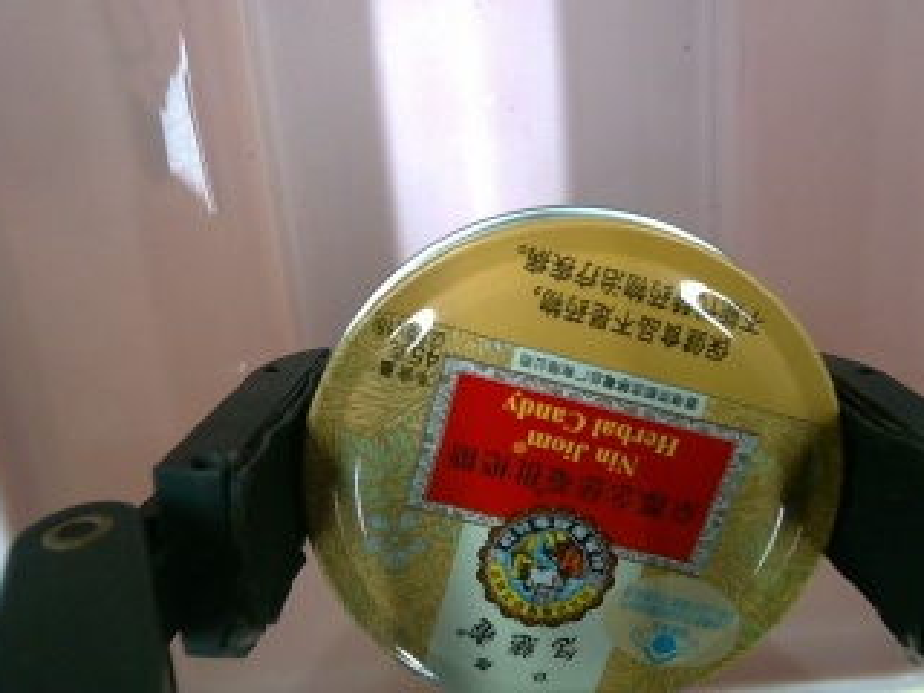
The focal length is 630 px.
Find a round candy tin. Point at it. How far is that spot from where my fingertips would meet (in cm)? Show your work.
Where the fingertips would meet: pixel (551, 382), depth ≈ 11.2 cm
Round candy tin: pixel (573, 474), depth ≈ 6.9 cm
Forward = object depth - fingertip depth = 6.9 - 11.2 = -4.3 cm
Right of the fingertips ≈ -0.1 cm
Down from the fingertips ≈ 0.8 cm
Distance = √(forward² + right² + down²) = √((-4.3)² + (-0.1)² + 0.8²) = 4.4 cm
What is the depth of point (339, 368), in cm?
6.8
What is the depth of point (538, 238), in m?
0.063
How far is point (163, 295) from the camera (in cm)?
20.5
